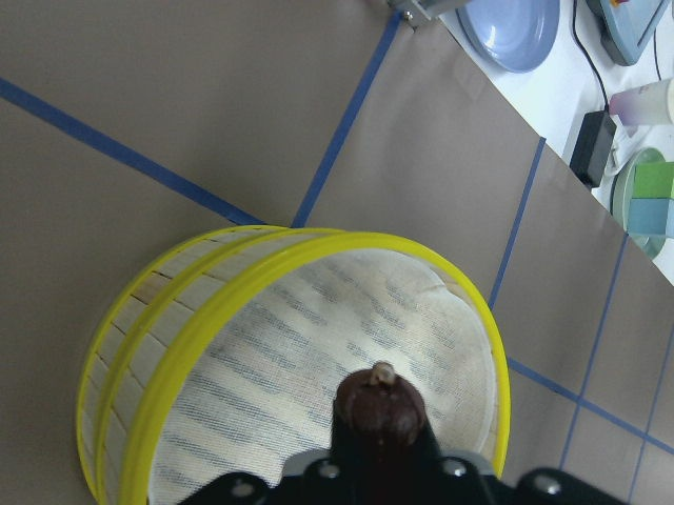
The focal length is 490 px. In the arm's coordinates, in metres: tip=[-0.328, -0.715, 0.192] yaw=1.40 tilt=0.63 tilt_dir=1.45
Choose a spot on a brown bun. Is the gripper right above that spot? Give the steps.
Brown bun: pixel (379, 409)
Spot straight below the gripper: (241, 356)
Gap right in the picture: about -0.015 m, ignoring height (the point only appears right of the landing spot because of the viewpoint)
Gap up in the picture: about 0.016 m, ignoring height (the point only appears below the landing spot because of the viewpoint)
Picture right, in the arm's axes = (cos(yaw), sin(yaw)) = (cos(1.40), sin(1.40)) = (0.170, 0.985)
Picture up, in the arm's axes = (-sin(yaw), cos(yaw)) = (-0.985, 0.170)
Move = gap right * picture right + gap up * picture up = -0.015 * (0.170, 0.985) + 0.016 * (-0.985, 0.170) = (-0.018, -0.012) m
New position = tip + move = (-0.328, -0.715) + (-0.018, -0.012) = (-0.346, -0.727) m
Length of the move = sqrt((-0.018)^2 + (-0.012)^2) = 0.022 m
Lined up (within 0.02 m)? 0.022 >= 0.02, so no
